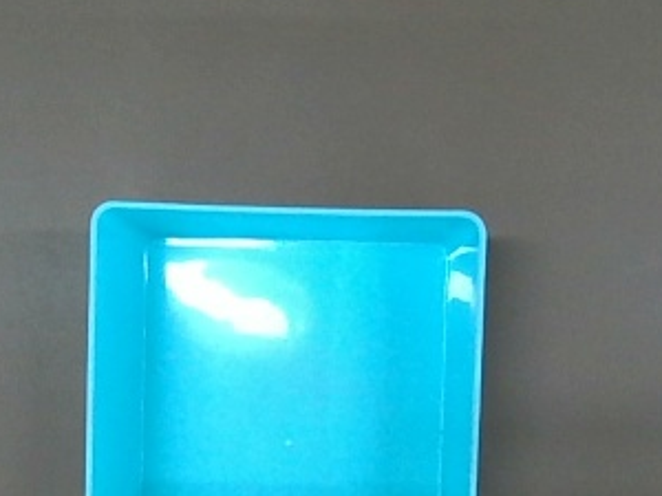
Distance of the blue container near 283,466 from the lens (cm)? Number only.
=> 61.3
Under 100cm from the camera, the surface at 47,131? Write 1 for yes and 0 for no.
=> 1
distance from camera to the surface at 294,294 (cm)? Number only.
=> 62.5
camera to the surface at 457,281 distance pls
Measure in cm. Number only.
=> 58.9
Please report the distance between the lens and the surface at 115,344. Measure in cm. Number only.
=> 56.4
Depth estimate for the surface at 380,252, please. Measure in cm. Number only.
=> 62.7
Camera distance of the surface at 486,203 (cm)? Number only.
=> 63.1
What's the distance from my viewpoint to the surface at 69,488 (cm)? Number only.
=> 61.4
